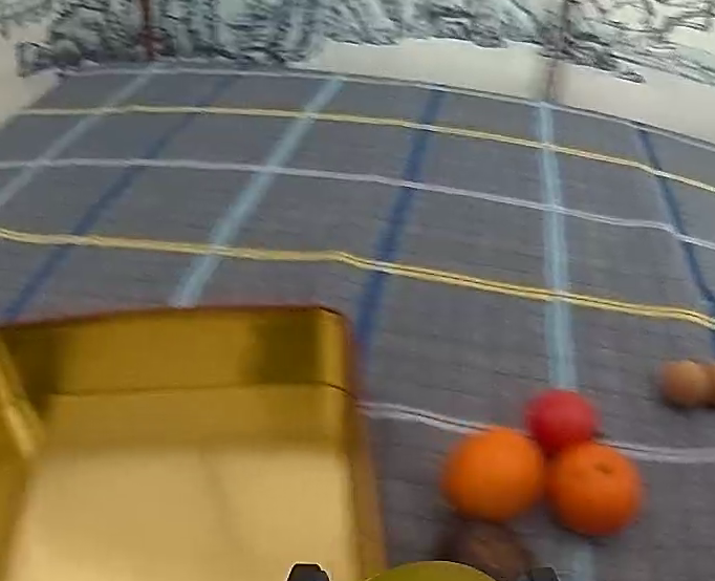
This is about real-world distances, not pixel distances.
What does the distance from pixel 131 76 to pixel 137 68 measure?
0.022 meters

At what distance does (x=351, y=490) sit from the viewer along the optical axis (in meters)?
0.244

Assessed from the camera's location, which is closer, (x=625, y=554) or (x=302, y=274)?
(x=625, y=554)

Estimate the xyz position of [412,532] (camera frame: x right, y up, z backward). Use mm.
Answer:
(21, -96, -244)

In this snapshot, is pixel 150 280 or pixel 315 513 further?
pixel 150 280

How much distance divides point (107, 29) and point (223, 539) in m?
0.724

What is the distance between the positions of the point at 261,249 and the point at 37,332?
0.160 metres

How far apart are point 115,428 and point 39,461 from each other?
4.1 cm

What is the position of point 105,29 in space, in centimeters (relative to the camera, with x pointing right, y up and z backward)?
(-32.6, 34.7, -74.6)

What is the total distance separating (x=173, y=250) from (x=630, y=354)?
28.0 cm

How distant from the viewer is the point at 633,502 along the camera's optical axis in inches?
9.13

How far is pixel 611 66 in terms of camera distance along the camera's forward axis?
711 mm

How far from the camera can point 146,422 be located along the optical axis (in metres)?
0.284

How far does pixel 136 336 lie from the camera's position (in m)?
0.275

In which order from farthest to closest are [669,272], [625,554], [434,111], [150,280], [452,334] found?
[434,111] → [669,272] → [150,280] → [452,334] → [625,554]

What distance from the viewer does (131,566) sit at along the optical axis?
22.7 cm

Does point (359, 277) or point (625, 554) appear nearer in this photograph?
point (625, 554)

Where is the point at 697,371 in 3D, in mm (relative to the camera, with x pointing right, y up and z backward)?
(173, -36, -296)

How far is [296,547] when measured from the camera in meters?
0.237

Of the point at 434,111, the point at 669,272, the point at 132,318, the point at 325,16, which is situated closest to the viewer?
the point at 132,318

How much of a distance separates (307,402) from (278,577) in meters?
0.089

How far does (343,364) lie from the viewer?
0.830ft

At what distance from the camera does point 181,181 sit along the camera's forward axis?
46.4 centimetres
